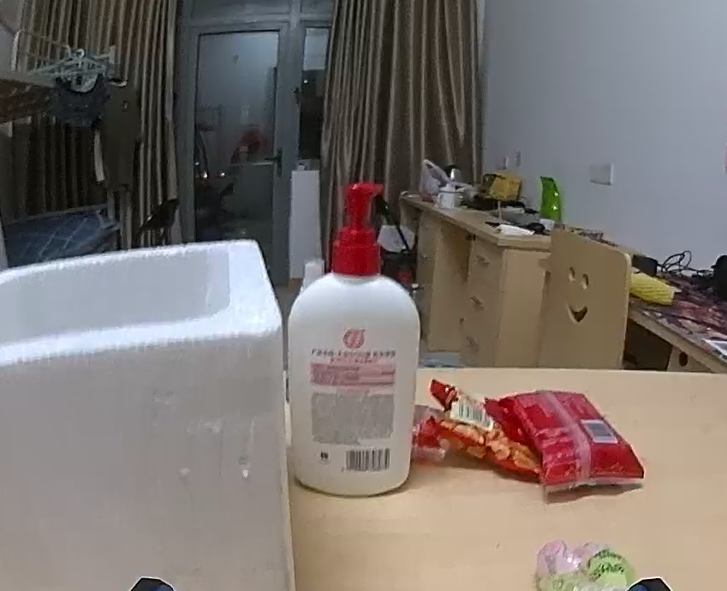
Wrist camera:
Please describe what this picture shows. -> The picture shows a light wooden table in a room, with a white box, a white bottle with a red pump and some colourful snack packets on it, while desks, curtains and a glass door appear in the background.
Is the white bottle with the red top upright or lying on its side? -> The bottle is upright.
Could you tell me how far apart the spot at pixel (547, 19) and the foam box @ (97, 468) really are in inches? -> 116.6
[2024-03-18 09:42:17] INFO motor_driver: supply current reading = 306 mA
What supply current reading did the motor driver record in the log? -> The recorded supply current was 306 mA.
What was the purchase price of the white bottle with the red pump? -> Cannot be determined from the photo.
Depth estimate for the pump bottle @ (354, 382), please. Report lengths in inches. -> 12.1
